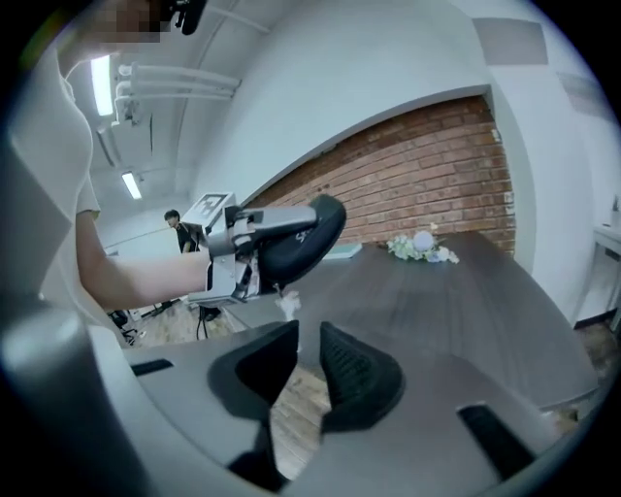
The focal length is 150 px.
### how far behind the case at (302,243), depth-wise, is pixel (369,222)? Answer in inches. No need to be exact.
28 in.

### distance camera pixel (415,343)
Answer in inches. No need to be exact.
7 in.

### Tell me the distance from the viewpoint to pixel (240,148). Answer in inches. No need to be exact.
51 in.

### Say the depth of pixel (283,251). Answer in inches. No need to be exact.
7 in.

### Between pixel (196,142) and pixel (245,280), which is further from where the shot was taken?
Pixel (196,142).

